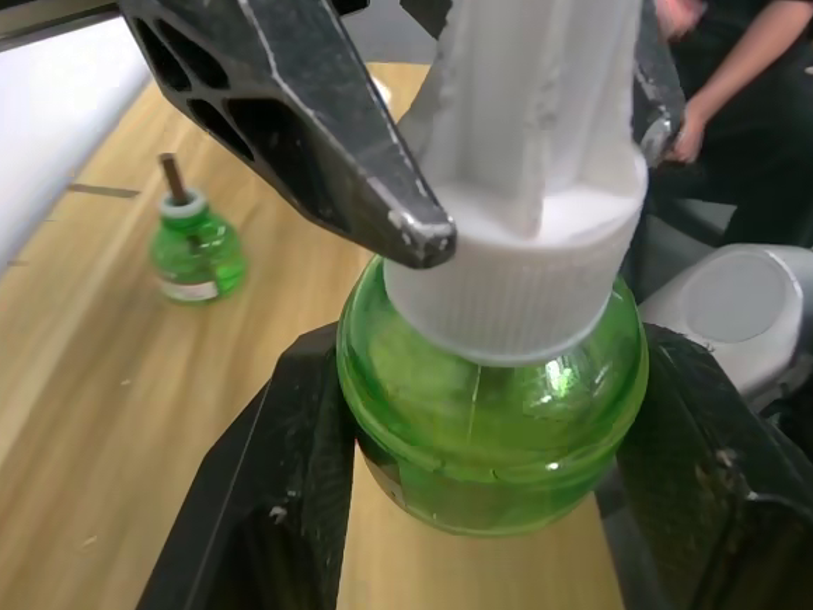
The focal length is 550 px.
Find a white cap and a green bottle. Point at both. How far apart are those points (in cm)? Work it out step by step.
White cap: at (562, 208), depth: about 5.3 cm
Green bottle: at (487, 450), depth: about 6.4 cm
Offset in the image plane: about 2.7 cm
Depth offset = 6.4 - 5.3 = 1.1 cm
Distance = sqrt(offset in the image plane^2 + depth offset^2) = sqrt(2.7^2 + 1.1^2) = 2.9 cm
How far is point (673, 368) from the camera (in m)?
0.070
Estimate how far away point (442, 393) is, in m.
0.063
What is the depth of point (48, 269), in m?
0.285
